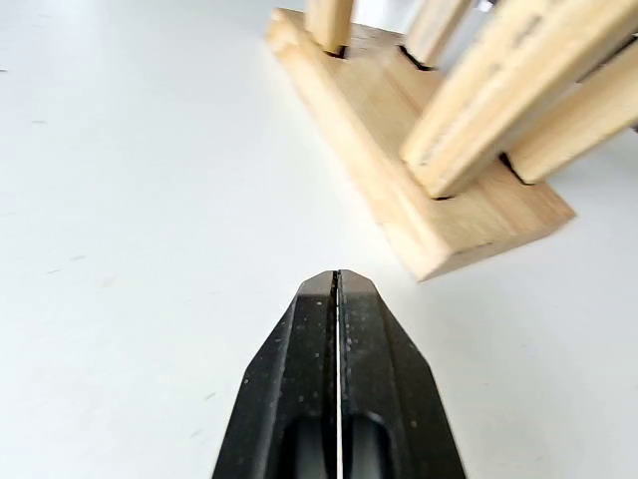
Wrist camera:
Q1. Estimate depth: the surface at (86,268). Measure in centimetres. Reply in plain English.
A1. The camera sees the surface at (86,268) at a depth of 11.0 centimeters.

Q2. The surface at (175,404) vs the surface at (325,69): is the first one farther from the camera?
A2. No.

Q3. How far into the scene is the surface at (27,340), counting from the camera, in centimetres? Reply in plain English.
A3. Looking through the camera, the surface at (27,340) is about 9.4 centimeters away.

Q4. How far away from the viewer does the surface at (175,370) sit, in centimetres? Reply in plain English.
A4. The scene depth at the surface at (175,370) is 10.0 centimeters.

